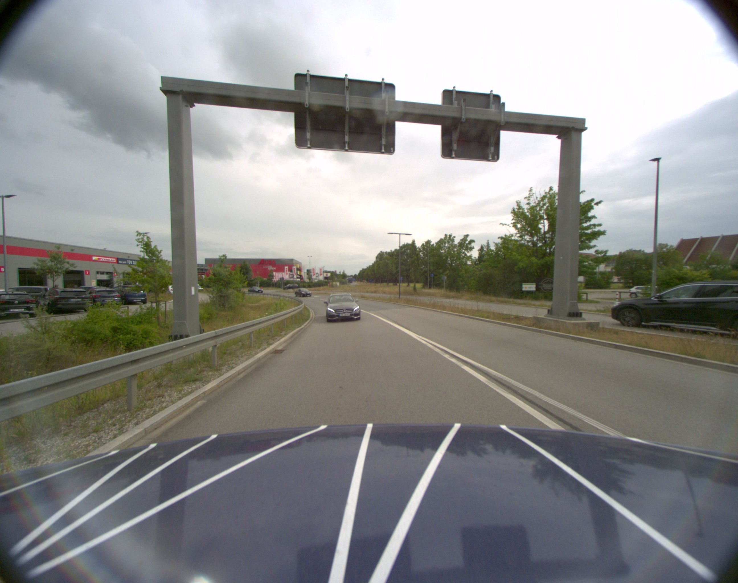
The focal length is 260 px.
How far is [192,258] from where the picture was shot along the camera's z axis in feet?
23.1

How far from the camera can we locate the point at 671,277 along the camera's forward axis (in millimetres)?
25680

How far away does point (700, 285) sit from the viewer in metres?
23.7

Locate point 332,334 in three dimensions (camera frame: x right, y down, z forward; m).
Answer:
(-1.53, 1.60, 10.46)

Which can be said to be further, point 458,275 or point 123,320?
point 458,275

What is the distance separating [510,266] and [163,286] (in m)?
27.9

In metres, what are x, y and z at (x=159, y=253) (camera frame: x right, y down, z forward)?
(-13.62, -2.64, 16.75)

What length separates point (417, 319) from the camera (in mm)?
13724

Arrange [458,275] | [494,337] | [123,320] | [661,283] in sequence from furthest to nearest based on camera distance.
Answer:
[458,275], [661,283], [123,320], [494,337]

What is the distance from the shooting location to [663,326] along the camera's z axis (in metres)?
8.27

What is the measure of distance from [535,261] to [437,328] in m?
15.3

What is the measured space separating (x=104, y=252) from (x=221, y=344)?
5352 centimetres

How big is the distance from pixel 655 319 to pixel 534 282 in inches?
608

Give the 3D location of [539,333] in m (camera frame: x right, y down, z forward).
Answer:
(5.55, 1.27, 8.49)

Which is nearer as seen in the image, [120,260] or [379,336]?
[379,336]

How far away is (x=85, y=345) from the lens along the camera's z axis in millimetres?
12210

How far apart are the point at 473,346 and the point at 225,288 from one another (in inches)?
1047

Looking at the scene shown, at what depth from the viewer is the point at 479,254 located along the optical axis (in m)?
62.1

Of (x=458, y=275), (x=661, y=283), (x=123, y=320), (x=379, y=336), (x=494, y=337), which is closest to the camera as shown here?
(x=494, y=337)

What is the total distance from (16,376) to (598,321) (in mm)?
22927

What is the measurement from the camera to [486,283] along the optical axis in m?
28.4

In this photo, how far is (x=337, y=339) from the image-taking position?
9260 millimetres

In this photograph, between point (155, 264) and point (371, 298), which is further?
point (371, 298)
